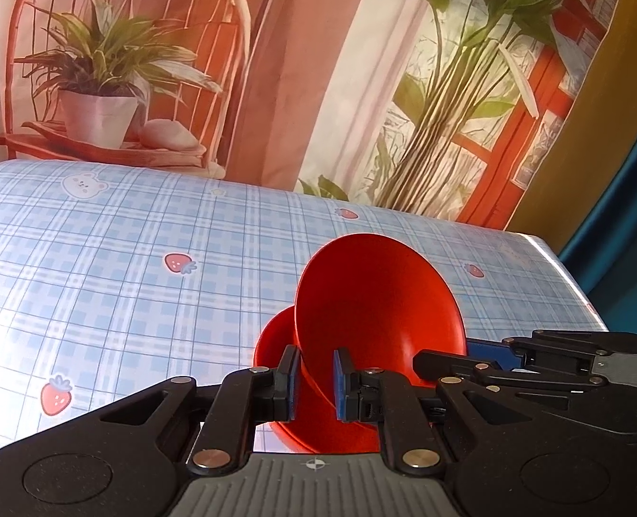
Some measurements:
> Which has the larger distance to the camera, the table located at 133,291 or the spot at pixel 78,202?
the spot at pixel 78,202
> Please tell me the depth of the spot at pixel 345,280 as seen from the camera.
205 mm
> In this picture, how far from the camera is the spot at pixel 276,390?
97 mm
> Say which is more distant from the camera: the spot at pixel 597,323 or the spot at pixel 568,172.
the spot at pixel 568,172
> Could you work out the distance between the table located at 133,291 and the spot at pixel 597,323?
600 mm
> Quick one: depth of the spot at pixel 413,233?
437 mm
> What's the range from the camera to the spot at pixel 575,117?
443 mm
